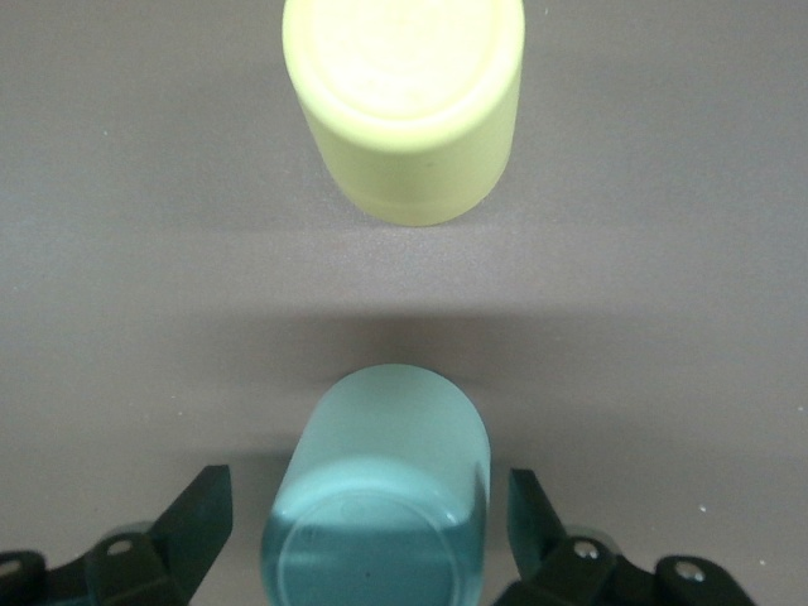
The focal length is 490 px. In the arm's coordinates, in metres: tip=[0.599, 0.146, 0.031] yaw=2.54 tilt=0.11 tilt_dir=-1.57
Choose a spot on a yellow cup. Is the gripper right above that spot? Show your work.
Yellow cup: at (405, 82)
Where the gripper would land: (375, 482)
Error right in the image ≈ 0.014 m
Error up in the image ≈ 0.112 m
Image right, in the arm's axes = (cos(yaw), sin(yaw)) = (cos(2.54), sin(2.54)) = (-0.824, 0.566)
Image up, in the arm's axes = (-sin(yaw), cos(yaw)) = (-0.566, -0.824)
Move = error right × image right + error up × image up = 0.014 × (-0.824, 0.566) + 0.112 × (-0.566, -0.824) = (-0.075, -0.084) m
Target = tip + move = (0.599, 0.146) + (-0.075, -0.084) = (0.524, 0.062) m
Distance to move = √((-0.075)² + (-0.084)²) = 0.113 m
Lined up (within 0.02 m)? 0.113 ≥ 0.02, so no
